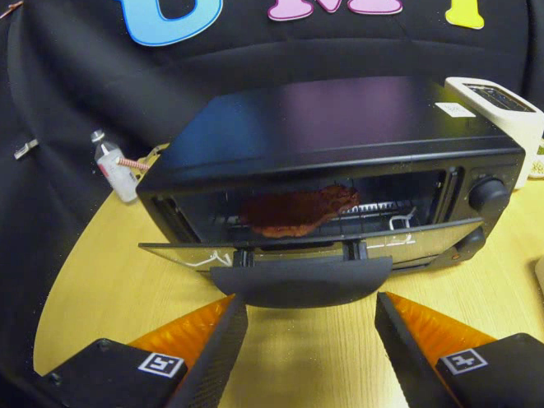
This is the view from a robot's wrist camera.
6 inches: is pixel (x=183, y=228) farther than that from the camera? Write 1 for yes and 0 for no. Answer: 1
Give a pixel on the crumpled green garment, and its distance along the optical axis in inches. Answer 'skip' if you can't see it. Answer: skip
